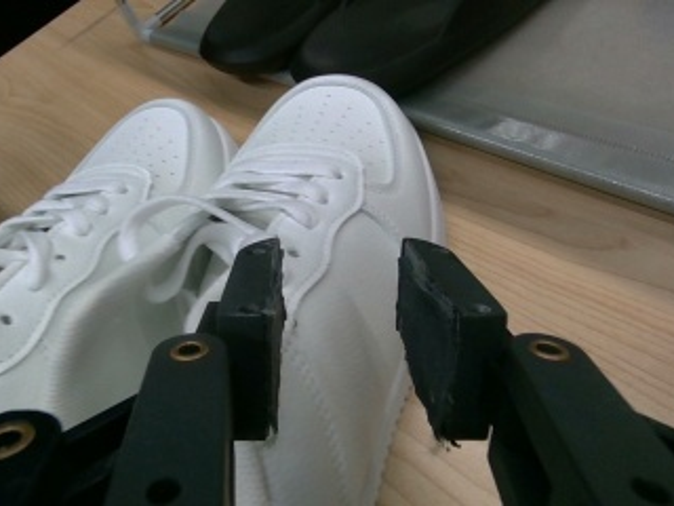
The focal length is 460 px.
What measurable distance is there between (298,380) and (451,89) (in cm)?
23.2

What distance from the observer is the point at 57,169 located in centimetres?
33.0

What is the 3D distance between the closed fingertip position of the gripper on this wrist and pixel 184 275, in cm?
5.8

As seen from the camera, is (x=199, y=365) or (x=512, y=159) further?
(x=512, y=159)

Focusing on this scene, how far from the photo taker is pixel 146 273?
13.5cm

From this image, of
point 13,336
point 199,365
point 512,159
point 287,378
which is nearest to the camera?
point 199,365

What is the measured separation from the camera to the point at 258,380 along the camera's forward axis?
76mm

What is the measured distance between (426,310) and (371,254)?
0.07 metres

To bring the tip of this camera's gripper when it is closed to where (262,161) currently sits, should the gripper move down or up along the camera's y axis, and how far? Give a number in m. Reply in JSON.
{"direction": "up", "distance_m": 0.045}

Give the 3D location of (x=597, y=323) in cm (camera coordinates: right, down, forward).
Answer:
(10.5, 2.9, 19.3)

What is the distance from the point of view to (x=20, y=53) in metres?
0.46

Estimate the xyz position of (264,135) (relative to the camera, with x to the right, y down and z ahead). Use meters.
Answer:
(-0.033, -0.053, 0.207)

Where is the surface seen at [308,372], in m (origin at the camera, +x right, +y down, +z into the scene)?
(-0.007, 0.027, 0.103)

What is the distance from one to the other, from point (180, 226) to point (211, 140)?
0.10 m

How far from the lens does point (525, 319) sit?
0.20m

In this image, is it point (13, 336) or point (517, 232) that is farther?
point (517, 232)

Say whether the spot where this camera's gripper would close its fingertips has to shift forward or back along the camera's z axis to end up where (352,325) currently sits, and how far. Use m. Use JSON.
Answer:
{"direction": "forward", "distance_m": 0.023}

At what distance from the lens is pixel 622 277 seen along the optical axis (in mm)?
202

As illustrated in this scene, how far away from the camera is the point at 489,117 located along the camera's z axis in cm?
26.0

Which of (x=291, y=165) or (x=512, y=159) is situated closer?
(x=291, y=165)

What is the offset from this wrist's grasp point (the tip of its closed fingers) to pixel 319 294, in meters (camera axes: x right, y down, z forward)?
(-0.006, 0.003, 0.016)

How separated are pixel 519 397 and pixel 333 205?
10.1cm

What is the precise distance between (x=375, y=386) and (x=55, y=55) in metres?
0.48

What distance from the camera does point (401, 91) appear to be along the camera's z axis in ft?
0.88

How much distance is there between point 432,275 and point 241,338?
0.04 meters

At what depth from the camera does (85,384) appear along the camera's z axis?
0.372ft

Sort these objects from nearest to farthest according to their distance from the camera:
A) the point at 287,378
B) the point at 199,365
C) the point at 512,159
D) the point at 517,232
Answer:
the point at 199,365
the point at 287,378
the point at 517,232
the point at 512,159
